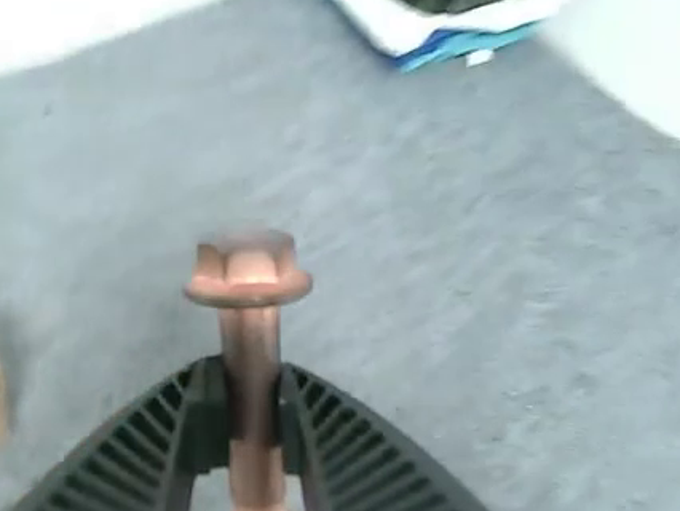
Give the depth of the bolt at (248, 275) relative to the camera. [centimeters] Format: JSON Answer: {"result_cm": 11.2}
How far away does the surface at (315, 147) sit from the point where this was shot (centimeters)? Format: JSON Answer: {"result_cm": 50.0}
What is the depth value of the surface at (171, 213) (centimeters)? Format: JSON Answer: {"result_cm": 43.6}
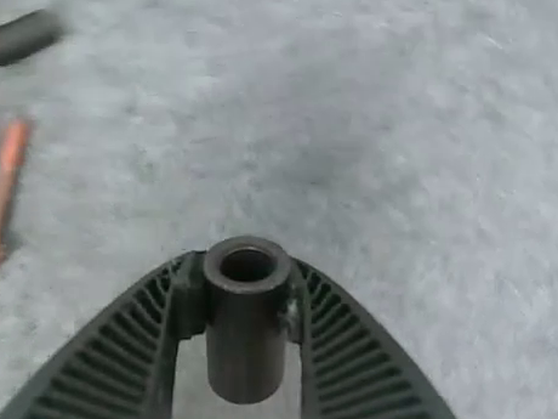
Give the depth of the surface at (245, 215) relative to the camera. [centimeters] Format: JSON Answer: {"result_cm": 29.5}
How far away does the carpet at (421, 73) sit from the point where this was shot (centimeters)? Format: JSON Answer: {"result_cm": 33.7}
What is the depth value of the surface at (198, 358) (centimeters)? Format: JSON Answer: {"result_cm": 27.4}
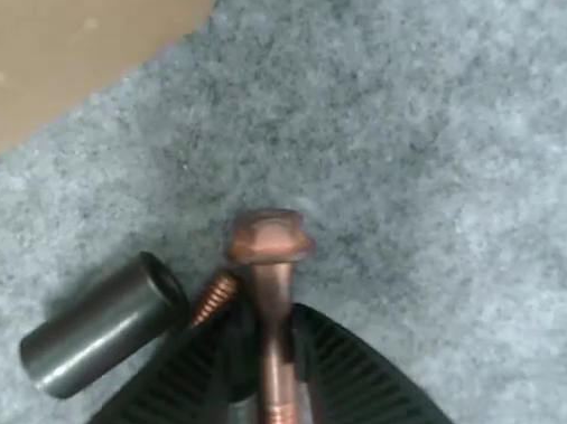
Give the depth of the surface at (565, 356) relative to the camera. [centimeters] Format: JSON Answer: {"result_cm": 13.4}
How far away does the surface at (238, 279) sit from the point where this was shot (centimeters)? Format: JSON Answer: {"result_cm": 12.1}
What is the depth value of the copper bolt at (271, 286) (centimeters)? Format: JSON Answer: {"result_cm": 11.4}
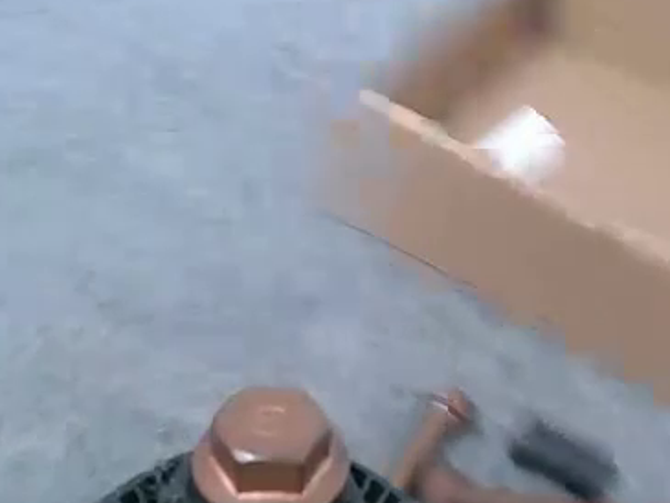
Give the depth of the surface at (8, 226) relative to the camera. [centimeters] Format: JSON Answer: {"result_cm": 34.2}
How far away does the copper bolt at (268, 452) sit from the point where this was shot (centimeters)? Format: JSON Answer: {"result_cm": 10.8}
What is the depth value of the surface at (156, 441) (centimeters)? Format: JSON Answer: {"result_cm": 29.0}
